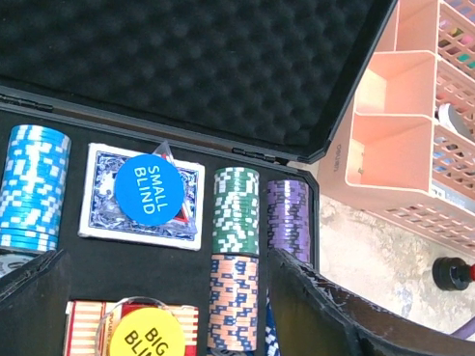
Relative to the TCP, is the blue-backed card deck off to the right? -> no
Would the gripper have to move left or right to meet the yellow round dealer button? Reply in plain English. -> Left, no doubt.
Camera-to-yellow round dealer button range? No need to be exact. Reply in plain English. -> About 26 centimetres.
In gripper-forward terms, how far away is the blue-backed card deck from the tips? No need to be exact. Reply in plain English. -> 9 centimetres.
